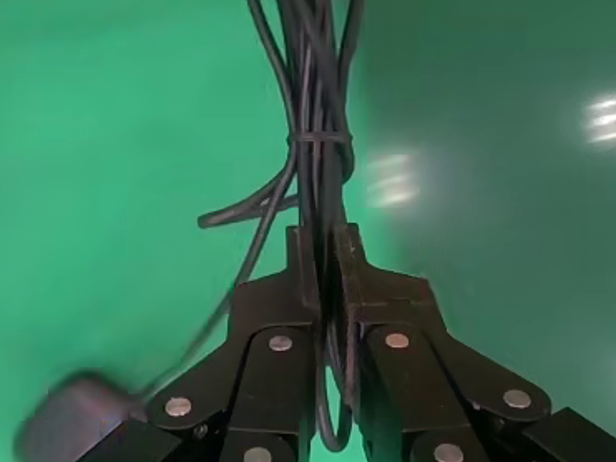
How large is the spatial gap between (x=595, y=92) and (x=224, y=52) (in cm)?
25.8

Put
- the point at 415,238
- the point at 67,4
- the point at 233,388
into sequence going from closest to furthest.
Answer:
the point at 233,388 < the point at 67,4 < the point at 415,238

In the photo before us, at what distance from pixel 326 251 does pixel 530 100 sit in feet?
1.22

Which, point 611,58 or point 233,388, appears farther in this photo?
point 611,58

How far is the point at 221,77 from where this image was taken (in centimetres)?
38.9

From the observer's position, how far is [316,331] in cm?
12.2

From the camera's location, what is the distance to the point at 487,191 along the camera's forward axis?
478mm

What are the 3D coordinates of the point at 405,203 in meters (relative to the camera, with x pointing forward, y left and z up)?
(0.458, -0.061, 0.017)

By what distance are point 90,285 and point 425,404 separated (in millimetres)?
284

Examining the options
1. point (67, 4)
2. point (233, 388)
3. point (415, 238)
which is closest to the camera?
point (233, 388)

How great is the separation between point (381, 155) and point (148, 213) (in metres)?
0.15

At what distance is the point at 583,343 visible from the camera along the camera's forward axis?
50.6 cm

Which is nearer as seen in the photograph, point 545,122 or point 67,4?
point 67,4

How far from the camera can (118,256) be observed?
14.25 inches

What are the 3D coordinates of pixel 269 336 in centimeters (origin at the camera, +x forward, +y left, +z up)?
(11.9, 0.6, -1.7)

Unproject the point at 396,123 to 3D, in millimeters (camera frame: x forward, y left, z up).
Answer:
(450, -53, 66)

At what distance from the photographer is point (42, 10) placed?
1.106 ft

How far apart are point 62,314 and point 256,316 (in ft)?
0.82

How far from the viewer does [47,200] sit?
342mm

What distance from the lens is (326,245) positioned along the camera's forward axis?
147mm

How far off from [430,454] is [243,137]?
32.3 cm

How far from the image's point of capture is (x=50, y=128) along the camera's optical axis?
342 mm
